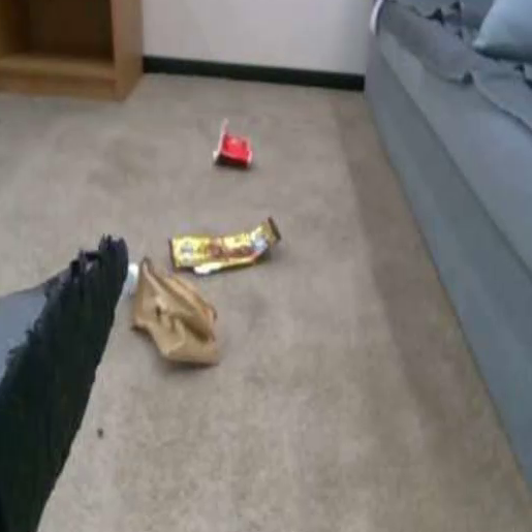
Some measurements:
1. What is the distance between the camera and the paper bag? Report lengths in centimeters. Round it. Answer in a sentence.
The paper bag appears at a camera distance of 71 cm.
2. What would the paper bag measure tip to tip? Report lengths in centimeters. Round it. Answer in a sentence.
The maximum extent of the paper bag is roughly 17 cm.
